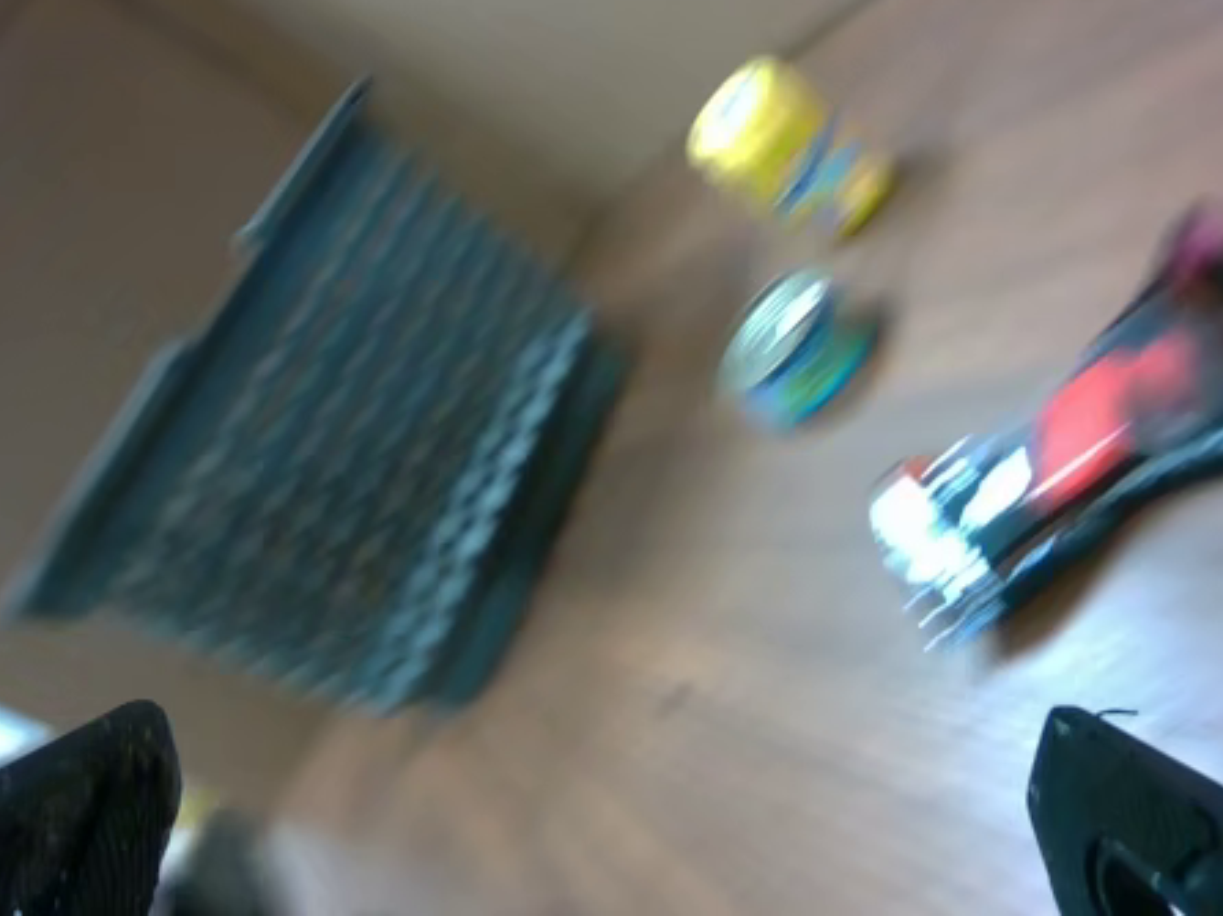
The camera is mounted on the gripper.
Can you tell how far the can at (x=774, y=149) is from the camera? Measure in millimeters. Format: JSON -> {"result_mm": 473}
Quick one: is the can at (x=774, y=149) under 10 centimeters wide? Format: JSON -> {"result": true}
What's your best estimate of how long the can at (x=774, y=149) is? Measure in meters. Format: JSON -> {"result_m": 0.108}
